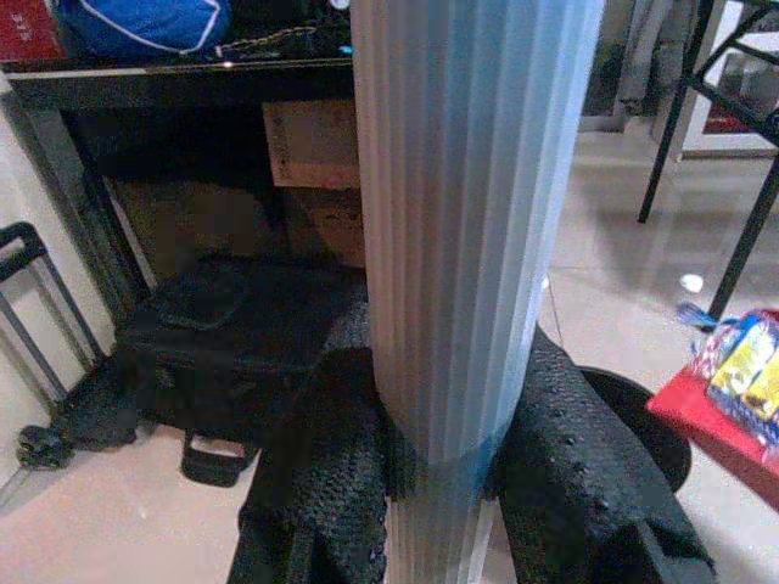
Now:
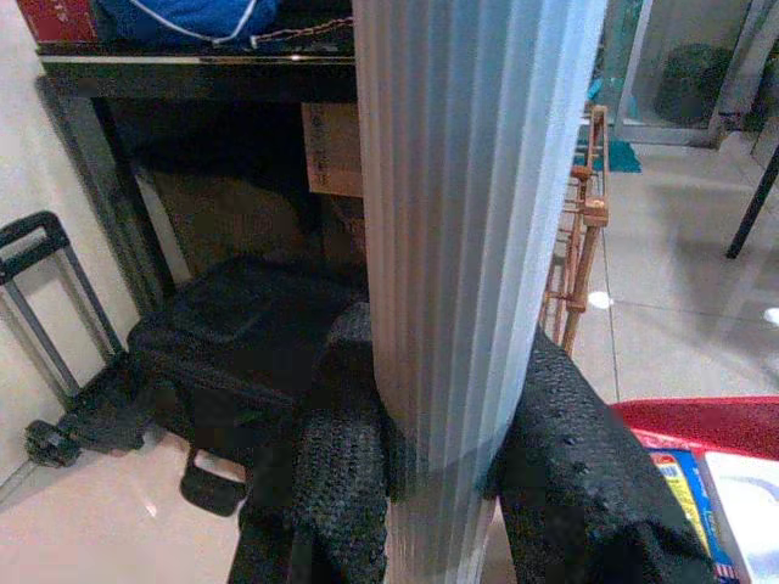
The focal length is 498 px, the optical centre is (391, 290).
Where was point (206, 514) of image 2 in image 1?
[209, 488]
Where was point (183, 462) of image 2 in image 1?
[179, 448]
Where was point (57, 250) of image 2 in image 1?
[35, 258]
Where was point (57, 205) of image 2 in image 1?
[29, 216]
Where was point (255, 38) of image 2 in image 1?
[219, 48]
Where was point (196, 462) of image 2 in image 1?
[192, 446]
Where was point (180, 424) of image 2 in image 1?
[171, 414]
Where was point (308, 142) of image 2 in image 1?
[271, 140]
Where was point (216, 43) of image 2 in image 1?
[183, 54]
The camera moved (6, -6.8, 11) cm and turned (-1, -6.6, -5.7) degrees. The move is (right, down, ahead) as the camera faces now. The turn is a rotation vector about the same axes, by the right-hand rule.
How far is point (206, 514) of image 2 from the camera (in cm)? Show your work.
In image 1: (209, 488)
Lens distortion: small
With the camera's turn undone = (209, 488) rotated by (1, 6.6, 5.7) degrees = (255, 456)
Disparity in y = 456 - 514 = -58 px
Pixels from centre = 456 - 290 = 166 px
Depth = (focal length * move down - pixels from centre * move ahead) / disparity = (498 * (-6.8) - 166 * 11) / (-58) = (-3386.4 - 1826) / (-58) = -5212.4 / (-58) = 89.9 cm
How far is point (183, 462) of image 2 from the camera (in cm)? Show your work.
In image 1: (179, 448)
Lens distortion: small
With the camera's turn undone = (179, 448) rotated by (1, 6.6, 5.7) degrees = (231, 414)
Disparity in x = 231 - 183 = 48 px
Pixels from centre = 231 - 391 = -160 px
Depth = (focal length * move right - pixels from centre * move ahead) / disparity = (498 * 6 - (-160) * 11) / 48 = (2988 - (-1760)) / 48 = 4748 / 48 = 98.9 cm
